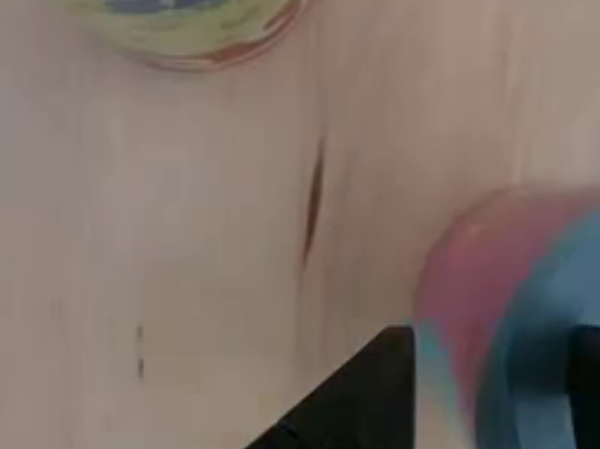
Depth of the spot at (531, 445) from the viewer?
0.103m

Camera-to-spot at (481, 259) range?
0.129m

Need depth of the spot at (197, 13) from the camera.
0.122m

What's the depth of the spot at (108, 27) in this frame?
0.132m

